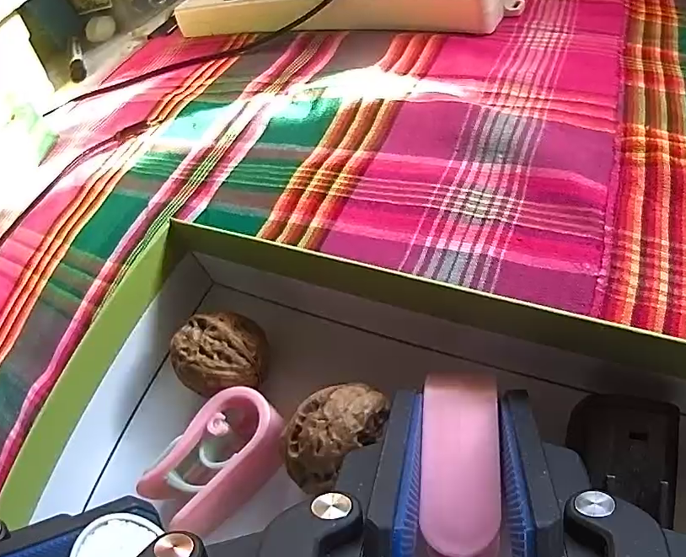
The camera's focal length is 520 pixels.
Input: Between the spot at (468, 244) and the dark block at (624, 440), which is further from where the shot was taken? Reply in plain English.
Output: The spot at (468, 244), I'd say.
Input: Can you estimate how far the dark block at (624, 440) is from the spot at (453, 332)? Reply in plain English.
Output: Just about 0.052 metres.
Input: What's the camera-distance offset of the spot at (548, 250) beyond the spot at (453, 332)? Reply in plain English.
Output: Close to 0.029 metres.
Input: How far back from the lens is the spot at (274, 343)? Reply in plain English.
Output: It's about 0.166 metres away.
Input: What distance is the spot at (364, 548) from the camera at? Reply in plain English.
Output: Looks like 0.075 metres.
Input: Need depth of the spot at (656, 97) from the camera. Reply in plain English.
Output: It's about 0.194 metres away.
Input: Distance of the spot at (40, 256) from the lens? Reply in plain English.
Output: 0.247 metres from the camera.
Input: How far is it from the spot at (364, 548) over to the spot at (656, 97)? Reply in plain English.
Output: Approximately 0.222 metres.
